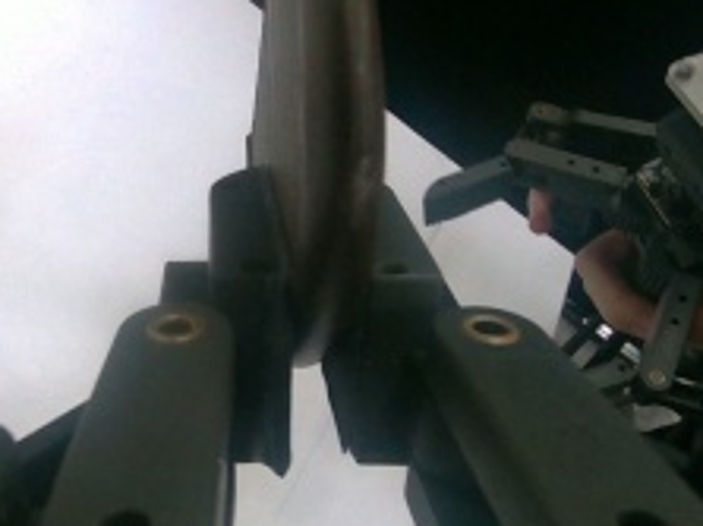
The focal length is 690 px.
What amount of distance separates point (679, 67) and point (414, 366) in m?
0.215

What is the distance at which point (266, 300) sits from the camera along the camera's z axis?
0.087m

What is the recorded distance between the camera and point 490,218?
1.752 feet

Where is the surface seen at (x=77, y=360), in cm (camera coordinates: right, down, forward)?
(-11.8, 4.2, 27.9)

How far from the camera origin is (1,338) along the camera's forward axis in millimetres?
266

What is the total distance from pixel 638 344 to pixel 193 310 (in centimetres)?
24.6

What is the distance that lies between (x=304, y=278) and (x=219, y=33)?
0.441 m

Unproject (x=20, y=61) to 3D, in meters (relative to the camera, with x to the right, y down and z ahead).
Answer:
(-0.185, -0.114, 0.365)

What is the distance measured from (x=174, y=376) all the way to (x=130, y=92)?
1.195ft

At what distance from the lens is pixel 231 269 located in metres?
0.090

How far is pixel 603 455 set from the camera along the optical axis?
0.212 feet

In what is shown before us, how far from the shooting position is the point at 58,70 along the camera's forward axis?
1.236 ft

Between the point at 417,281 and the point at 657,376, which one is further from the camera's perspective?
the point at 657,376

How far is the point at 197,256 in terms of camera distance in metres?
0.352

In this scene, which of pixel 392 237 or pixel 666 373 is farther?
pixel 666 373

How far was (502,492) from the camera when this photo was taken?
0.065 meters

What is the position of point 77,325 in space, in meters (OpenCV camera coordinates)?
(-0.122, 0.028, 0.289)

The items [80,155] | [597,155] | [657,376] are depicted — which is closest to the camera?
[657,376]

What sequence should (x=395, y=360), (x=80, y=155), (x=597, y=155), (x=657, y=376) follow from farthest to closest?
1. (x=80, y=155)
2. (x=597, y=155)
3. (x=657, y=376)
4. (x=395, y=360)

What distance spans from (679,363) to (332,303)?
0.711 feet

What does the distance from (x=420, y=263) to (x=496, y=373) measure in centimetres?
2.3

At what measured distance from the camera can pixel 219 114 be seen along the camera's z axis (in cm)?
43.2

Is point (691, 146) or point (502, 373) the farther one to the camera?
point (691, 146)
